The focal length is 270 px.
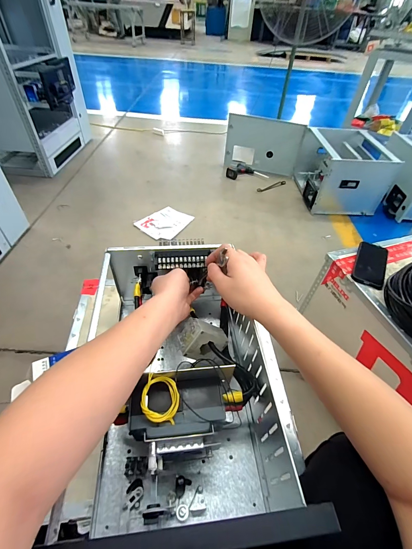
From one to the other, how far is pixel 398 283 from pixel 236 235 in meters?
0.95

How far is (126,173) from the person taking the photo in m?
2.02

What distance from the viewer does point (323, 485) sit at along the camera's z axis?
1.139ft

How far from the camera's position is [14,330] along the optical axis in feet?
3.42

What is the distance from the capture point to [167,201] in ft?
5.79

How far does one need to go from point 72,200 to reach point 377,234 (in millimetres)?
1945

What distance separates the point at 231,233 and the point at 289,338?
47.42 inches

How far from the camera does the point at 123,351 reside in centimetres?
31.0

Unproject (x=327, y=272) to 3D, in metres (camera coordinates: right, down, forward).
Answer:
(0.365, -0.005, 0.796)

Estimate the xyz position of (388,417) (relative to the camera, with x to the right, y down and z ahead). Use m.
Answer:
(0.207, 0.163, 0.301)

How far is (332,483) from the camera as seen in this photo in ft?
1.13

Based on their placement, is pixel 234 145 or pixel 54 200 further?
pixel 234 145

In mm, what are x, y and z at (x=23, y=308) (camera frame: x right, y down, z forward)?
(-745, 138, 1084)

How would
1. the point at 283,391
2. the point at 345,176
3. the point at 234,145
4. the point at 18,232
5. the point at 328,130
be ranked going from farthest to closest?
1. the point at 234,145
2. the point at 328,130
3. the point at 345,176
4. the point at 18,232
5. the point at 283,391

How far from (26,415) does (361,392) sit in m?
0.35

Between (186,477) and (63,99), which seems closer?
(186,477)

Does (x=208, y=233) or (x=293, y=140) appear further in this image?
(x=293, y=140)

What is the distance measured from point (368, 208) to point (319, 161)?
1.580ft

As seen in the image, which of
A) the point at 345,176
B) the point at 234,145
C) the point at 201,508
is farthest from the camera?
the point at 234,145

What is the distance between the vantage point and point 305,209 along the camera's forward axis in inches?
71.63

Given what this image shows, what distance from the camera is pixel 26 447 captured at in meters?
0.21

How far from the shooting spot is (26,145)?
197.9 centimetres

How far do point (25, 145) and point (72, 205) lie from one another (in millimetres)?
770
